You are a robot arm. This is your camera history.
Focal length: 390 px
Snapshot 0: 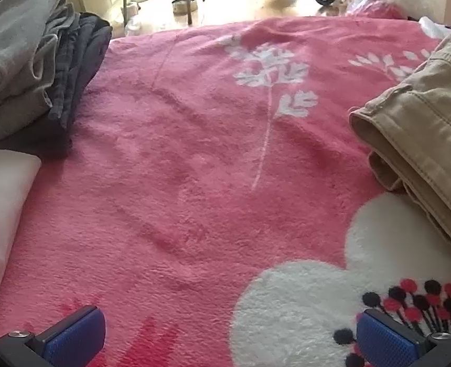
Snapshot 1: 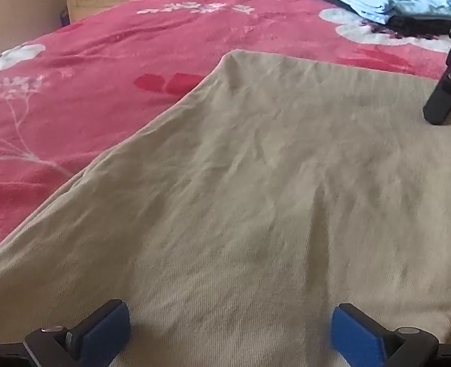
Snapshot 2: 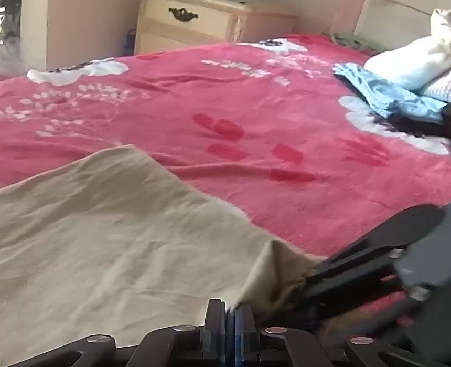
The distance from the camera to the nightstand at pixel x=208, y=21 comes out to 131.3 cm.
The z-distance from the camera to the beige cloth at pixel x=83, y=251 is 23.3 cm.
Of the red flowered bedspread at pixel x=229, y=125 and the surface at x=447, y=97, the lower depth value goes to the red flowered bedspread at pixel x=229, y=125.
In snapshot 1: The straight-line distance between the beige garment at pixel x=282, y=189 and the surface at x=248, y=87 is 11.7 cm.
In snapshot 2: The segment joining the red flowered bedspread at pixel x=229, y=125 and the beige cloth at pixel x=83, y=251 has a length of 33.5 cm.
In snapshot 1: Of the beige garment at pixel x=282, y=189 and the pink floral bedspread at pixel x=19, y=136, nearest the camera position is the beige garment.
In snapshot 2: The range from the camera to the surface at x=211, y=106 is 57.1 cm.
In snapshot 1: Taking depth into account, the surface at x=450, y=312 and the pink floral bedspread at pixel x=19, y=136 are 30.8 cm apart.
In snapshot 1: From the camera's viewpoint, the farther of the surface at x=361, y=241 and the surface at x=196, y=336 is the surface at x=361, y=241.
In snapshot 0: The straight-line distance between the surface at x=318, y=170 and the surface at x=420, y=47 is 24.0 cm.
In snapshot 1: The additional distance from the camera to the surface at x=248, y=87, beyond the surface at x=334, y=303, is 14.0 cm.
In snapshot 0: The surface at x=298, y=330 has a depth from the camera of 19.8 cm.
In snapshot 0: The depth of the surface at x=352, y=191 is 26.2 cm.
